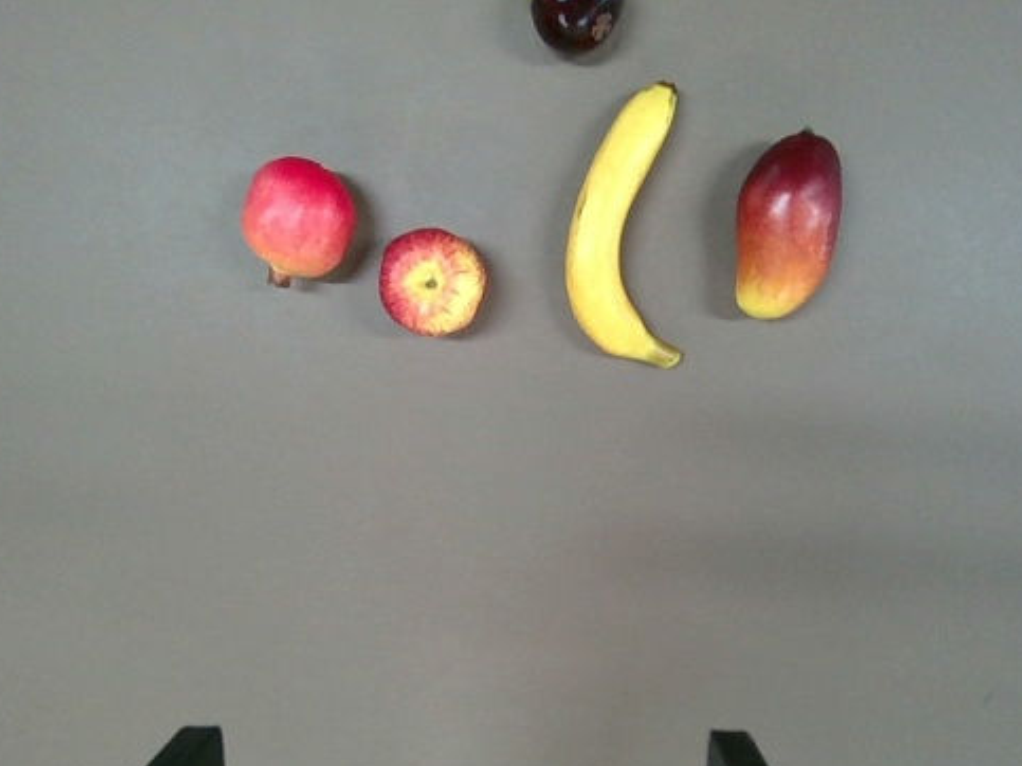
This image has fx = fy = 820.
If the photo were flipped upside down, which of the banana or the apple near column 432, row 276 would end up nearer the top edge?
the apple
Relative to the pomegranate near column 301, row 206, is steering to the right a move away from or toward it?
away from
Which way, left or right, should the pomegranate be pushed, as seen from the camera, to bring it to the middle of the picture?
right
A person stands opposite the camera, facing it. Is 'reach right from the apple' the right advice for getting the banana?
no
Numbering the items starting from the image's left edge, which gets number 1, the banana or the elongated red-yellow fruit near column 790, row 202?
the banana
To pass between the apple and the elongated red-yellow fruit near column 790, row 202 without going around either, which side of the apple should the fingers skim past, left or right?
right
